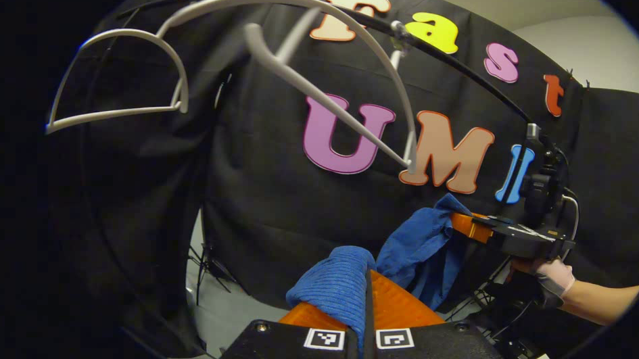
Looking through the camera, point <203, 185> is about 83.8cm away.
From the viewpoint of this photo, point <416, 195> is 70.2cm away.
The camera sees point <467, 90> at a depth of 53.3cm.
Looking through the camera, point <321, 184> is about 71.4cm away.
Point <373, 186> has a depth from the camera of 69.7cm.
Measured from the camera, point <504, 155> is 59.4cm away.
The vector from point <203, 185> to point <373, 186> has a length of 69.4cm.
